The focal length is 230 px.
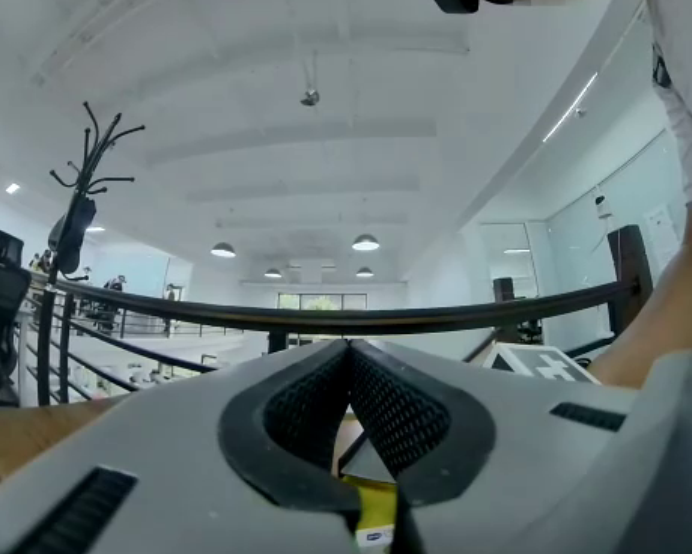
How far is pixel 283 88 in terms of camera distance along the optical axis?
95.59 inches

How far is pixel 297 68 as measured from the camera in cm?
212.8

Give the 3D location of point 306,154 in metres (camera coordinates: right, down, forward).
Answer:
(-0.764, -2.276, 3.827)

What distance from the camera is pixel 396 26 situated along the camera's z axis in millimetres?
1552

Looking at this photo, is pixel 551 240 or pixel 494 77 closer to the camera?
pixel 494 77

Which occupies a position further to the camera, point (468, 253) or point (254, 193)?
point (254, 193)

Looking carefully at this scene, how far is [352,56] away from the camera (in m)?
1.966

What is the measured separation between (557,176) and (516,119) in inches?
88.83

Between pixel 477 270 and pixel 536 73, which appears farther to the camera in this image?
pixel 477 270

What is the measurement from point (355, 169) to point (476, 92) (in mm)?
2718

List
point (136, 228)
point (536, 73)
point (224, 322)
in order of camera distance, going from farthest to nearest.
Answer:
1. point (136, 228)
2. point (536, 73)
3. point (224, 322)

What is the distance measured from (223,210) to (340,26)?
5.203m

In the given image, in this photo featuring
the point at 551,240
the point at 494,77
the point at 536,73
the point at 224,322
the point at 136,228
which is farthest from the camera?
the point at 136,228

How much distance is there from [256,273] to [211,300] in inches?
71.30

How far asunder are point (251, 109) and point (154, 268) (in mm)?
5974

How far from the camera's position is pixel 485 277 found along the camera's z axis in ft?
11.790

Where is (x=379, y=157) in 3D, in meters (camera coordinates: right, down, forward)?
(0.654, -2.266, 3.921)

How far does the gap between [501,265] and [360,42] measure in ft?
13.743

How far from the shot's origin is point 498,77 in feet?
4.798

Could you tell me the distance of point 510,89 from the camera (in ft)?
4.531

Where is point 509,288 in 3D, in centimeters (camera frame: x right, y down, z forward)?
(170.6, 17.5, 212.5)

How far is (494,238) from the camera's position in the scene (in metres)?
3.753

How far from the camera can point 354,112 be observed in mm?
2884
